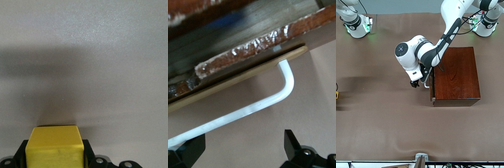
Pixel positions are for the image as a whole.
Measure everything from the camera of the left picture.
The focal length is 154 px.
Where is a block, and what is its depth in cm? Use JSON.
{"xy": [53, 154], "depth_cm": 12.6}
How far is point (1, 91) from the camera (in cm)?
16.2
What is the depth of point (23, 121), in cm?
17.1
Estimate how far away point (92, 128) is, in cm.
17.4
